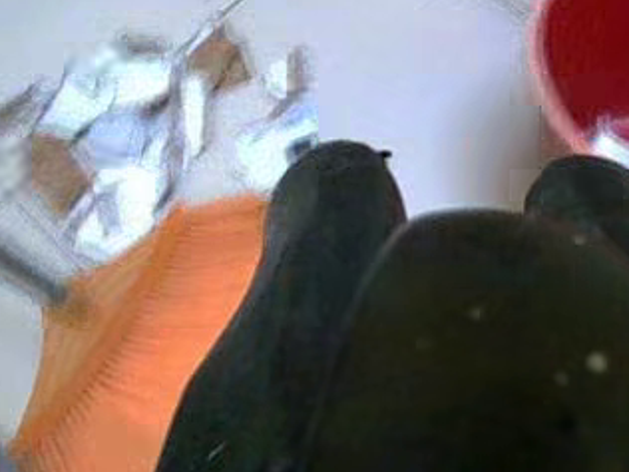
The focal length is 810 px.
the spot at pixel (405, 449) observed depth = 0.067 meters
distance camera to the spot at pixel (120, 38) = 1.043 meters
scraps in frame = Y
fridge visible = N
